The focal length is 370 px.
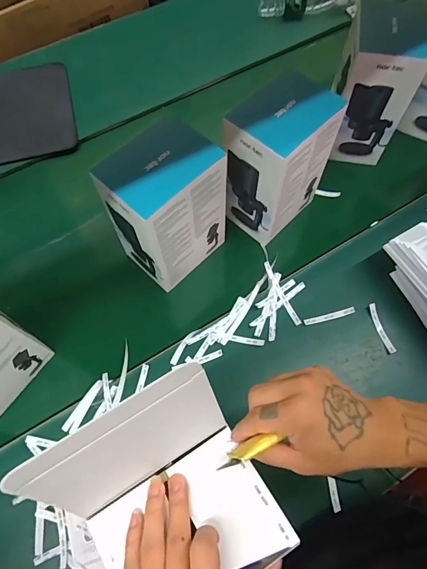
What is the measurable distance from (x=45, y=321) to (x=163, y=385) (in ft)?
1.770

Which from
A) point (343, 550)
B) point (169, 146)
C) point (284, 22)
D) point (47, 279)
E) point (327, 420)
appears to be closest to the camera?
point (327, 420)

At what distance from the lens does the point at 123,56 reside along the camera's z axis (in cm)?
102.2

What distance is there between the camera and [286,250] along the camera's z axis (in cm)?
83.6

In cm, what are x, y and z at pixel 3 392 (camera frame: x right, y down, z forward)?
(-31.7, 16.3, 56.6)

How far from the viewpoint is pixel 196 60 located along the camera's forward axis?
1.069 metres

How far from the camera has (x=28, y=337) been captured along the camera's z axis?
546mm

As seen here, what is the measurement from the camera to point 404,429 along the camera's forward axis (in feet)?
0.987

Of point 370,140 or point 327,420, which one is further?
point 370,140

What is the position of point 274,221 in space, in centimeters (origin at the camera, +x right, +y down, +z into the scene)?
(10.3, -10.7, 63.5)

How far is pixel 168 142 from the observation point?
1.652 ft

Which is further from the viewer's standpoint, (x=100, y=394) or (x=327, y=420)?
(x=100, y=394)

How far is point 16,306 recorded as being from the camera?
2.246 feet

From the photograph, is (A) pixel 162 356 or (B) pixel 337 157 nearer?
(A) pixel 162 356

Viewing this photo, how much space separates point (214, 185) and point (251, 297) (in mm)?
210

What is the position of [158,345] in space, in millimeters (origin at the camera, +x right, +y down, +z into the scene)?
(-119, 132, 808)

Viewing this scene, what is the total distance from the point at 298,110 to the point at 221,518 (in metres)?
0.511

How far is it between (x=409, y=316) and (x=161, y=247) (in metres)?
0.443

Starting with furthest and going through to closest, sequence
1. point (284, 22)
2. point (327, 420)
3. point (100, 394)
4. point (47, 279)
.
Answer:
point (284, 22) → point (47, 279) → point (100, 394) → point (327, 420)

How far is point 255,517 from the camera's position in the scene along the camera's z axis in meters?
0.328

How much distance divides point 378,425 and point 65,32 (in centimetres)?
120.4

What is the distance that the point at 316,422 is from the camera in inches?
11.45

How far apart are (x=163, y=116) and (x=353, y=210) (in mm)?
597
